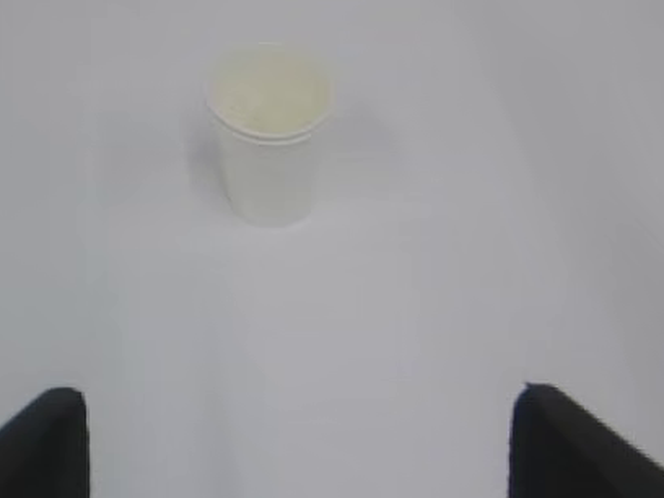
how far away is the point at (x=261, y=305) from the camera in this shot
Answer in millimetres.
About 439 mm
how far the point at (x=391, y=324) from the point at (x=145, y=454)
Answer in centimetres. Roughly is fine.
About 14 cm
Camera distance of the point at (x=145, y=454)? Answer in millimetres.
About 384 mm
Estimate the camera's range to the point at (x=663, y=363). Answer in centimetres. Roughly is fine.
About 43 cm
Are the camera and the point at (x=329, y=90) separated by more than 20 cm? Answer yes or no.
Yes
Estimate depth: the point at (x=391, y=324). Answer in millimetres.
About 435 mm
